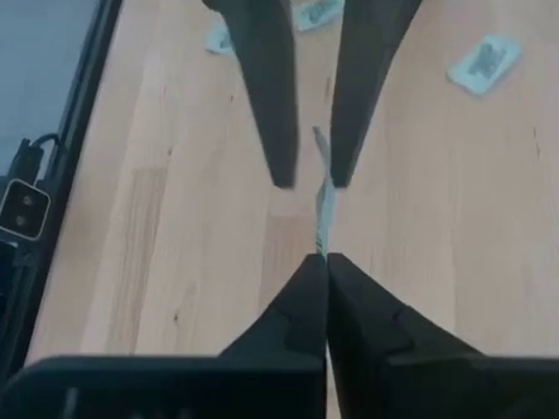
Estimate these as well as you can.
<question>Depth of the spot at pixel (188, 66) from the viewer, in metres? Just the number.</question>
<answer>0.399</answer>
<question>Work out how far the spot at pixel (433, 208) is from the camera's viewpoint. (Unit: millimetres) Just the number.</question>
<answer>310</answer>
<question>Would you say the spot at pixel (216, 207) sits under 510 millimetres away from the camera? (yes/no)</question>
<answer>yes</answer>
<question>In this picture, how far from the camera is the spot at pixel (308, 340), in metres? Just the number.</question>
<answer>0.062</answer>
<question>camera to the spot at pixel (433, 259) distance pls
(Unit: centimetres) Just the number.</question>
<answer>29.7</answer>
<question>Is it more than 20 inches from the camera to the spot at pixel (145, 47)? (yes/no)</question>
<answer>no</answer>
